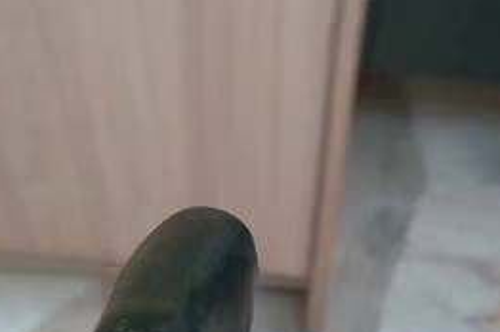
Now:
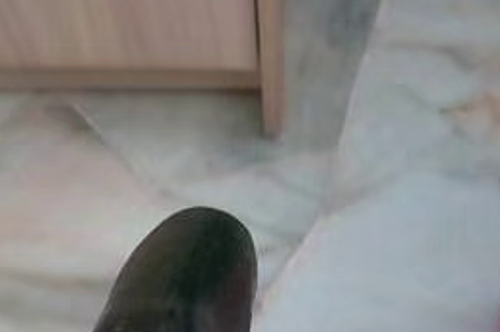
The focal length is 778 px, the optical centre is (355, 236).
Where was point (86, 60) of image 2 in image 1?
hidden
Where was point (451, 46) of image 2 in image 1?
[477, 262]
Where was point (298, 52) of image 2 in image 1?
[339, 258]
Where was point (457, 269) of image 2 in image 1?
out of view
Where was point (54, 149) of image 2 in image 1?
out of view
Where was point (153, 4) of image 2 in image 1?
hidden
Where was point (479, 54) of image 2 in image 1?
out of view
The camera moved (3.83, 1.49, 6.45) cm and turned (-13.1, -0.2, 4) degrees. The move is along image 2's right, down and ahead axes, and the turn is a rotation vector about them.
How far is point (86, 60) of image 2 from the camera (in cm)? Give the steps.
In image 1: hidden, so can't triangulate
Depth by eye: about 63.2 cm
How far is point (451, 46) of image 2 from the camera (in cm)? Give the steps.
In image 1: (477, 262)
Lens distortion: small
Corrected for the turn = (477, 262) rotated by (13.1, 0.2, -4) degrees = (478, 73)
Disparity in x = 478 - 451 = 27 px
Pixels from centre = 478 - 355 = 123 px
Depth = (focal length * move right - pixels from centre * move ahead) / disparity = (778 * 3.83 - 123 * 6.45) / 27 = (2979.74 - 793.35) / 27 = 2186.39 / 27 = 81.0 cm
